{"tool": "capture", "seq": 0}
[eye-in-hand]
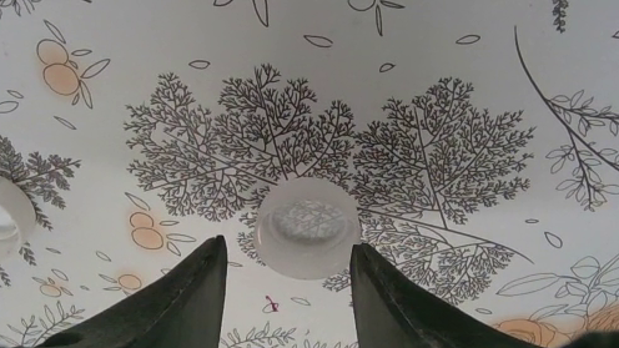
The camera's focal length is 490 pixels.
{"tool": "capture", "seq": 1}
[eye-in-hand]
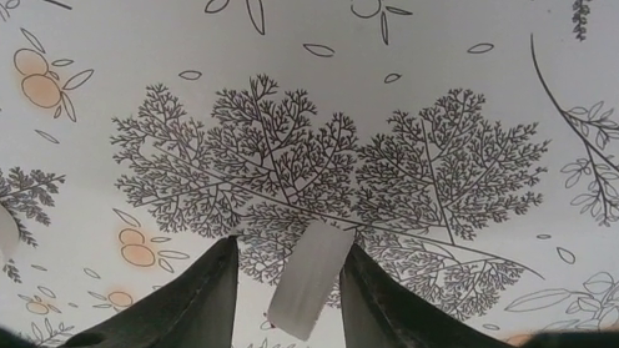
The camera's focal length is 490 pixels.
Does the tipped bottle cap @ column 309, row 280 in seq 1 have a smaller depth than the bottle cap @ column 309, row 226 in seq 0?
yes
